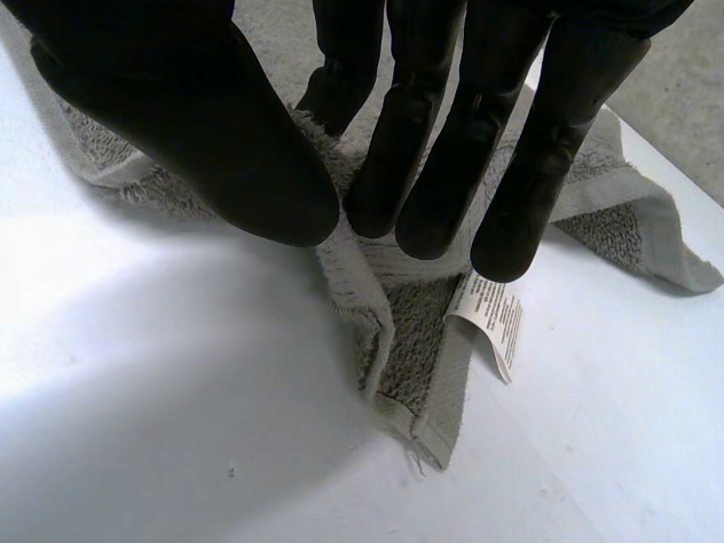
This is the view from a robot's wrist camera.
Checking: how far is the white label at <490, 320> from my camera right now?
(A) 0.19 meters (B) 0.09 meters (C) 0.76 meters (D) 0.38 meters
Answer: A
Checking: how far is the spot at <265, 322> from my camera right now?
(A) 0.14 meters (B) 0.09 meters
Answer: A
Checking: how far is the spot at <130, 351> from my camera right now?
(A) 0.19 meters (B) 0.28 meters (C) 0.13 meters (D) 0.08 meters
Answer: C
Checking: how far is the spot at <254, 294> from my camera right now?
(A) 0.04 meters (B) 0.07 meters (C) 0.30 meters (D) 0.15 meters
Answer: D
